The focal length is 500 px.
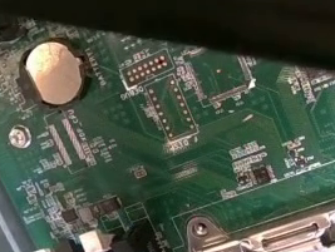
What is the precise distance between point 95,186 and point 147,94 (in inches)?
1.48

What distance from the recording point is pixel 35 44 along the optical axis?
0.527ft

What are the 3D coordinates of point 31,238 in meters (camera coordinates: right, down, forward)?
(-0.050, 0.042, 0.182)

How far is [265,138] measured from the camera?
15.3cm

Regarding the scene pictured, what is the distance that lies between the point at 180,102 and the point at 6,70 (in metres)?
0.061

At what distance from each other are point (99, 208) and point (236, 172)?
0.164ft

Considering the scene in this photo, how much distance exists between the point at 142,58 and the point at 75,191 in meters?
0.053

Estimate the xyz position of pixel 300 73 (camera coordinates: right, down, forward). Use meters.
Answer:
(0.039, -0.015, 0.147)

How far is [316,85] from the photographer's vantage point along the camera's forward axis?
0.147 meters

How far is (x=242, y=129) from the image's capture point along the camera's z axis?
155mm

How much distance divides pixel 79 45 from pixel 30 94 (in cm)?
2.3

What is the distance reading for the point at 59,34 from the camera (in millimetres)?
163

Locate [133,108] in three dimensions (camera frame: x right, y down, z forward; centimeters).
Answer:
(-1.1, -0.5, 16.2)

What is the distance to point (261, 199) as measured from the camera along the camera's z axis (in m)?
0.157

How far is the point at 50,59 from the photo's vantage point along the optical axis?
160mm

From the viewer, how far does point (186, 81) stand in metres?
0.156

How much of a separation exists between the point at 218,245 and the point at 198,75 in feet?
0.181

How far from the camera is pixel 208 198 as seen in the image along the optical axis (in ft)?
0.530
